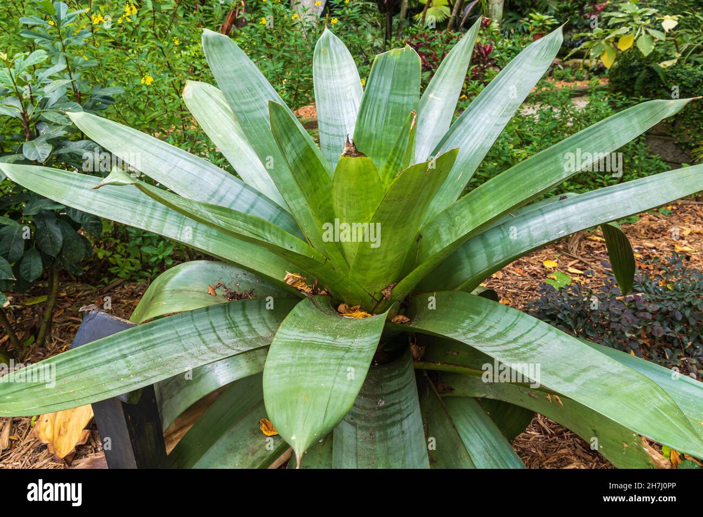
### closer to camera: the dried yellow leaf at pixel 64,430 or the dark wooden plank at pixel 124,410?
dark wooden plank

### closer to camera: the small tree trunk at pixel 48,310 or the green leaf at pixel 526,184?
green leaf

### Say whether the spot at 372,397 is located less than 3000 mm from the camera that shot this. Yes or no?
Yes

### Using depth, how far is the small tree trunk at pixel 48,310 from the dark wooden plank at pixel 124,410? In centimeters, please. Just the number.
110.4

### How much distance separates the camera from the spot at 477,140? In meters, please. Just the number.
1.485

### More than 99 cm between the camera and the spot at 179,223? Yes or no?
Yes

